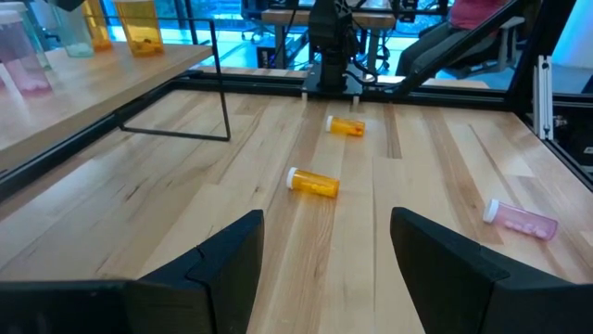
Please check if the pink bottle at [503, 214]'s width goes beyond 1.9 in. No.
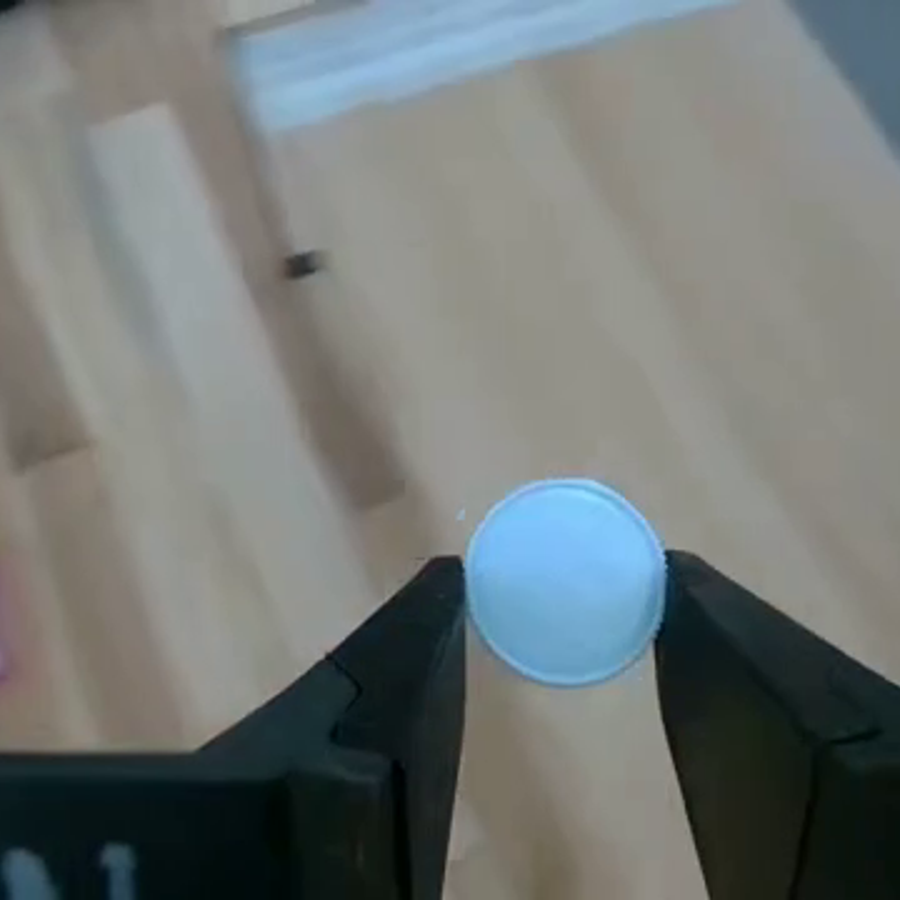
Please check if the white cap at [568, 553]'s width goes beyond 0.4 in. Yes.
